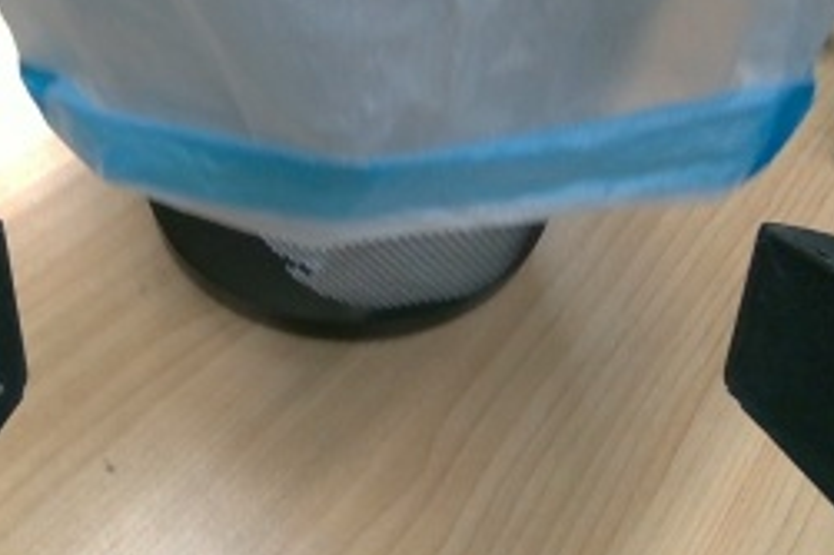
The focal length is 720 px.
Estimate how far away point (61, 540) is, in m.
0.250
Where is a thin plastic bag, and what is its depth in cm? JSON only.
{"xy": [357, 48], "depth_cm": 14.0}
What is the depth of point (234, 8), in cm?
13.3
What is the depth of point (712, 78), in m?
0.157
